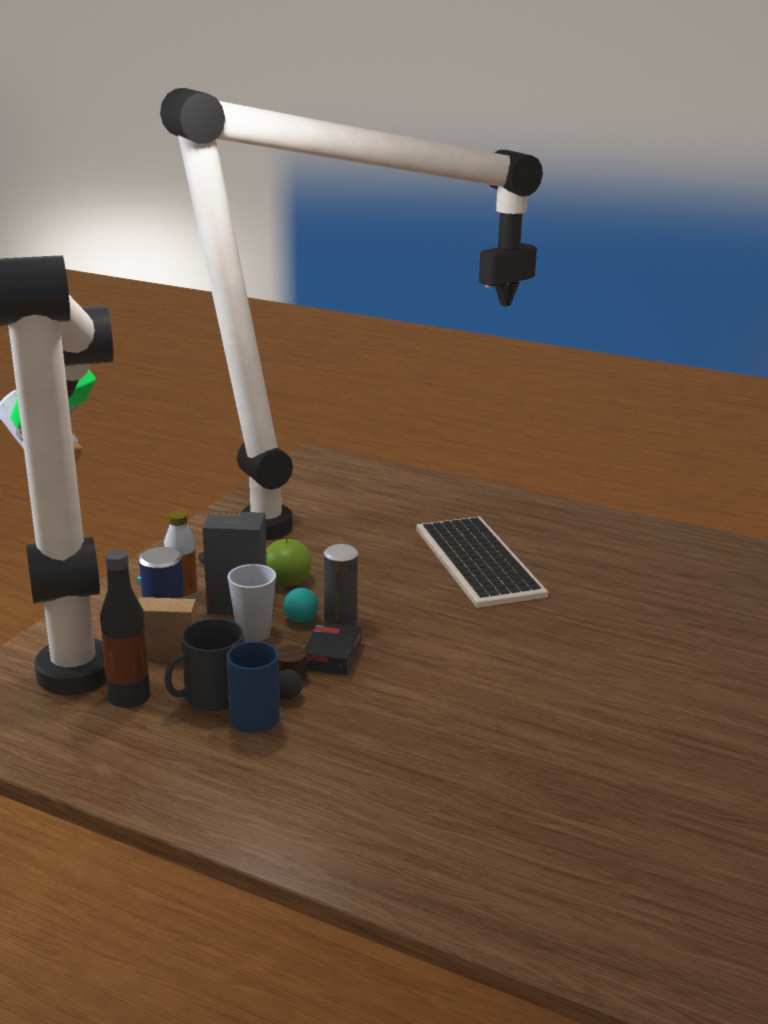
<question>Would you say the box near [230, 552] sits under 3 metres away from the camera?
(A) No
(B) Yes</question>
<answer>B</answer>
<question>Would you say the cup near [253, 599] sits under 4 metres away from the camera?
(A) Yes
(B) No</question>
<answer>A</answer>
<question>Would you say the mug near [253, 686] sits under 0.9 metres away from the camera?
(A) Yes
(B) No</question>
<answer>B</answer>
<question>Would you say pixel [288, 687] sits under 0.7 metres away from the camera?
(A) No
(B) Yes</question>
<answer>A</answer>
<question>Would you say pixel [122, 797] sits under 0.61 metres away from the camera?
(A) No
(B) Yes</question>
<answer>A</answer>
